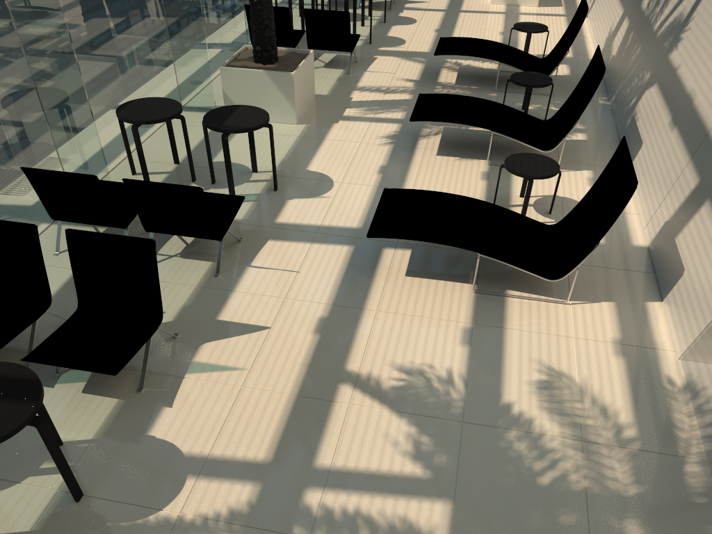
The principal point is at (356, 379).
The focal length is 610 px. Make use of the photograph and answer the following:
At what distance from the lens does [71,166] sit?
20.3 feet

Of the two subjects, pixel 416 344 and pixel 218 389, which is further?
pixel 416 344

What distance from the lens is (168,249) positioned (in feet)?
19.3

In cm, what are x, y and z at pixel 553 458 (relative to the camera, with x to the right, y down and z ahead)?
(132, 53, 407)

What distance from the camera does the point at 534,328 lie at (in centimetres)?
507

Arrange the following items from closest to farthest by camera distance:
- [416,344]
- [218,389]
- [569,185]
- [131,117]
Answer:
[218,389], [416,344], [131,117], [569,185]

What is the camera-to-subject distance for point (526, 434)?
166 inches

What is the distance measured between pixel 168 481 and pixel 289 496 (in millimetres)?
793

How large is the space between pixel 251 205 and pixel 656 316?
4.14 meters

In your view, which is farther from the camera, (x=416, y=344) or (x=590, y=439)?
(x=416, y=344)

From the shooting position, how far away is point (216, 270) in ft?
18.2

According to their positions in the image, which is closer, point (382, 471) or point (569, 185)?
point (382, 471)

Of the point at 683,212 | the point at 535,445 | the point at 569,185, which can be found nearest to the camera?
the point at 535,445

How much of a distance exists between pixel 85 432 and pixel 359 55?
8675 millimetres

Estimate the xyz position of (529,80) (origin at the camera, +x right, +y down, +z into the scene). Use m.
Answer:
(2.29, -3.95, 7.99)

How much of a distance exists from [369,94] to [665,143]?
4.35m

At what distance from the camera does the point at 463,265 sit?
5.73m

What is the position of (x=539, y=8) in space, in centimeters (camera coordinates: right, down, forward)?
(386, -782, 1277)

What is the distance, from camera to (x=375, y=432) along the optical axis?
4.22 m

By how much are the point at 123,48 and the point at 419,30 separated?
6.56m

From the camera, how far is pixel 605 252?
233 inches

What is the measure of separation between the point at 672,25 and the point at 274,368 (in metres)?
6.62

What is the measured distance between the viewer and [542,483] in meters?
3.92
